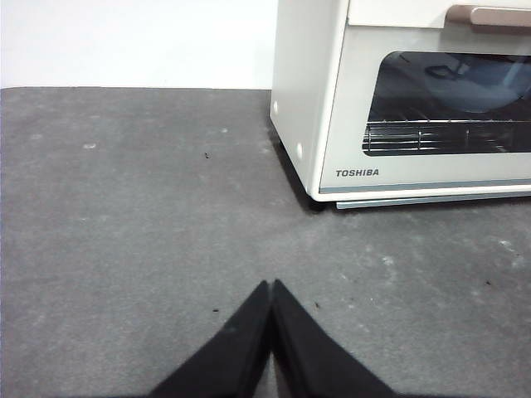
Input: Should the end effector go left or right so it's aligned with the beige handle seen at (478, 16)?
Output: Right
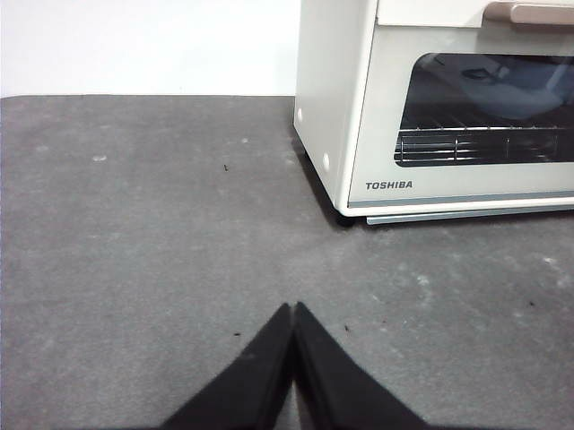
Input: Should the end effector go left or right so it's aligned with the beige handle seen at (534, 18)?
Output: Right
